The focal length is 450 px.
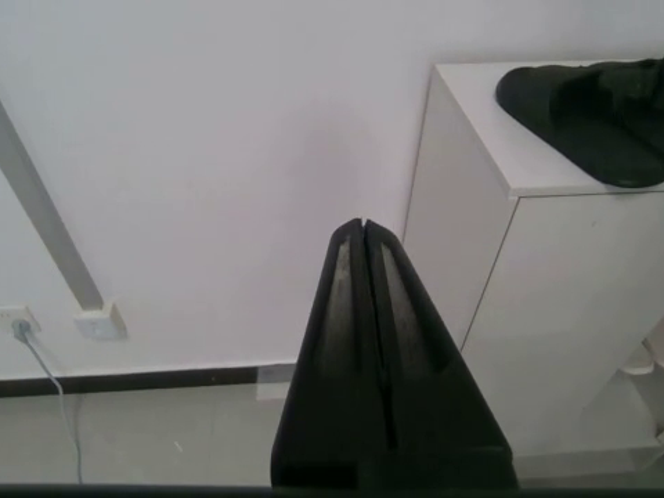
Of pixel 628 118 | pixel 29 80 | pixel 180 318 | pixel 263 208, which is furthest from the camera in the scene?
pixel 180 318

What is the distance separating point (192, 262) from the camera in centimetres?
74.5

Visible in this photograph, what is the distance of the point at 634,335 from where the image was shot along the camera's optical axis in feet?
1.81

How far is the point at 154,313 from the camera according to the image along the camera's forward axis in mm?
825

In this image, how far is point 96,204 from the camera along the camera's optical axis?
2.121 feet

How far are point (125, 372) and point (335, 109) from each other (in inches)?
28.56

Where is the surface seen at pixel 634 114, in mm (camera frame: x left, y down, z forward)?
(-285, -128, 427)

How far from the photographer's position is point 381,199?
0.70 meters

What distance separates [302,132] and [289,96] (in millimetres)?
53

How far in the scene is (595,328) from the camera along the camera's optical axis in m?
0.52

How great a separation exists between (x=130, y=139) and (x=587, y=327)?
0.61 meters

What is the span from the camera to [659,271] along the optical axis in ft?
1.52

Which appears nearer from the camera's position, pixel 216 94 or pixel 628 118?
pixel 628 118

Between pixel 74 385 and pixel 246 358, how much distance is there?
1.235 ft

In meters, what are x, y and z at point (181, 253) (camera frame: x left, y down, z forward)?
(0.249, 0.008, 0.730)

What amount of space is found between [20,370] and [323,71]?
86.3cm

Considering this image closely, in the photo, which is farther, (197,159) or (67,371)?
(67,371)

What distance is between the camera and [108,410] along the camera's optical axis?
94.7cm

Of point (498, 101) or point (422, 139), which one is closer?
point (498, 101)

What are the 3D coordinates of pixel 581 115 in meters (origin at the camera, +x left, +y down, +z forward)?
(-0.232, -0.125, 0.422)

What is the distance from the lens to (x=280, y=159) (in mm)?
631

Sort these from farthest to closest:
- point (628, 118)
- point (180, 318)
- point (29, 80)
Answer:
point (180, 318) > point (29, 80) > point (628, 118)

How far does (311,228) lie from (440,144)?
0.869 ft
